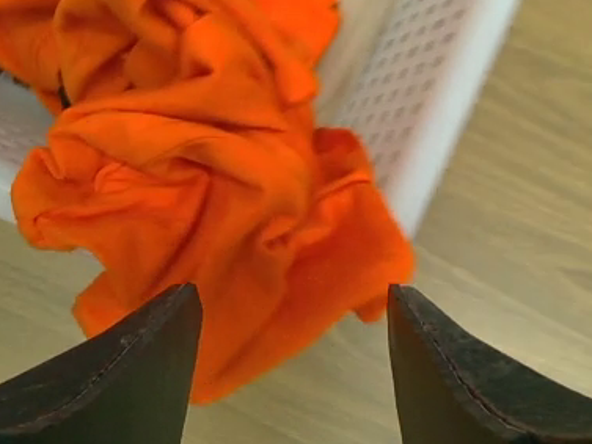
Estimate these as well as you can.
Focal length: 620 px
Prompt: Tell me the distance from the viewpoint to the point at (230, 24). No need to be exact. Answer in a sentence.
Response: Looking through the camera, the point at (230, 24) is about 9 inches away.

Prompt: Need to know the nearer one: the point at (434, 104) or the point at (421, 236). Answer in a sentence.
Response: Of the two, the point at (434, 104) and the point at (421, 236), the one nearest the camera is the point at (434, 104).

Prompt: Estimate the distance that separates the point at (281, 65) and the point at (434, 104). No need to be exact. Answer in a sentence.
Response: The actual distance between the point at (281, 65) and the point at (434, 104) is close to 2 inches.

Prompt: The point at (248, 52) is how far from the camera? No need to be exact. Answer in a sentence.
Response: As far as I can tell, the point at (248, 52) is 9 inches from the camera.

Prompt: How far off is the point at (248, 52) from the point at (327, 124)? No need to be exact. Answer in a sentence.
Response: Measured in 3D, the distance from the point at (327, 124) to the point at (248, 52) is 3 inches.

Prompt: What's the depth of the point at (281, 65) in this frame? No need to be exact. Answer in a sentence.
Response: The point at (281, 65) appears at a camera distance of 9 inches.

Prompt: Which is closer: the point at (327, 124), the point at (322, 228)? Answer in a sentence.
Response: Of the point at (327, 124) and the point at (322, 228), the camera is closer to the point at (322, 228).

